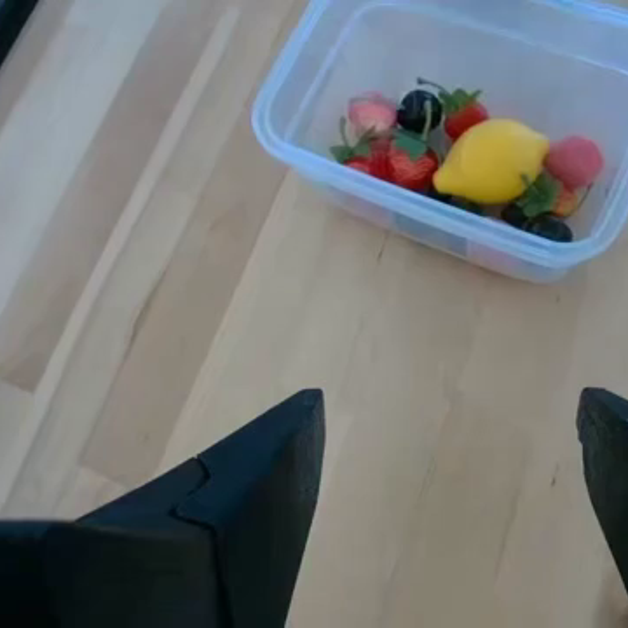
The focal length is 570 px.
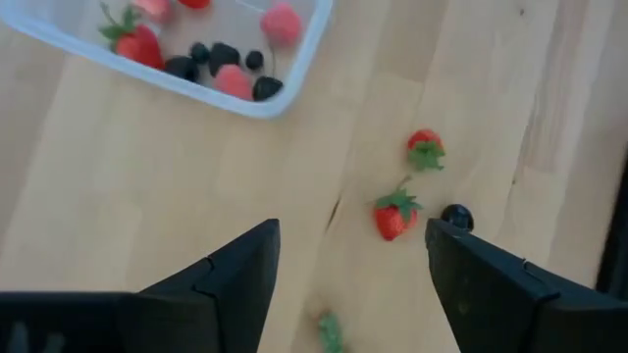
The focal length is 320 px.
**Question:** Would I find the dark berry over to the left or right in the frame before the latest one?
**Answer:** right

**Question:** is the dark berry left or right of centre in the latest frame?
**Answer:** right

